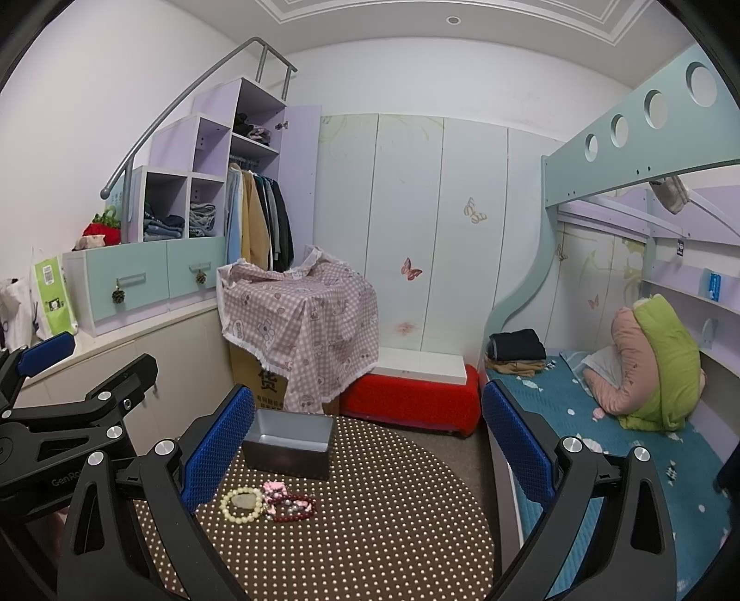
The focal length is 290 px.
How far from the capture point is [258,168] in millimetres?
1627

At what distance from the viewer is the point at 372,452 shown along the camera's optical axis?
1.551 feet

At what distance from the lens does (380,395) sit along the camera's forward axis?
4.926ft

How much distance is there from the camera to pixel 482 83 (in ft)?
4.233

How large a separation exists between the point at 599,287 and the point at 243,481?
6.574 ft

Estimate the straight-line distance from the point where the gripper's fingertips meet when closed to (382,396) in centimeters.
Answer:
144.5

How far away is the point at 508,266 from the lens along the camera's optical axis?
1.522 m

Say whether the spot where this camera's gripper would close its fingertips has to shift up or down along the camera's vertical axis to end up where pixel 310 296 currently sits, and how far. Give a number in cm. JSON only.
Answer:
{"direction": "up", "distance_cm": 7.9}

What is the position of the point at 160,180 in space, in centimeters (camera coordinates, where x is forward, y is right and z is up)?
(89.1, -86.2, 53.9)

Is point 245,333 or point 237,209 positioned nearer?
point 245,333

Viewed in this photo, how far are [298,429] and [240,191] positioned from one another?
1.207 metres

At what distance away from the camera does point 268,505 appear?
12.72 inches

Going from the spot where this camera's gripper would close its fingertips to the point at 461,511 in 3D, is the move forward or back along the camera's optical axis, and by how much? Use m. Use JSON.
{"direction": "forward", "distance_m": 0.198}

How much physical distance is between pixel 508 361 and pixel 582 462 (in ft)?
4.971

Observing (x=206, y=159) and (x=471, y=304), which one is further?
(x=471, y=304)

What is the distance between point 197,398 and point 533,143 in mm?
2249

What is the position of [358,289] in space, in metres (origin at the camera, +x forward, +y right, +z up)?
(1.497, -0.032, 0.093)

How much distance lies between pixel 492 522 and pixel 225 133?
2.154 meters

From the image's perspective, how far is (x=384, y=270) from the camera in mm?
1717

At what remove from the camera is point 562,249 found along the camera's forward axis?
1395 mm

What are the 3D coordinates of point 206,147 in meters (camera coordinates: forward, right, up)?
(1.168, -0.834, 0.847)

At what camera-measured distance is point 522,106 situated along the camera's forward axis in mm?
1262

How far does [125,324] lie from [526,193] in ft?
6.751

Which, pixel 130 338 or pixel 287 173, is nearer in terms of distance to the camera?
pixel 130 338

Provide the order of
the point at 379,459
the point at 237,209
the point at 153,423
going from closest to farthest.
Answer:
the point at 379,459, the point at 153,423, the point at 237,209

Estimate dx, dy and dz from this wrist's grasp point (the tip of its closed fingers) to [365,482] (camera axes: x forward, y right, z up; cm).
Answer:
(26.9, 0.1, -24.5)

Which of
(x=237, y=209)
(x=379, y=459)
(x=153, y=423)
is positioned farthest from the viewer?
(x=237, y=209)
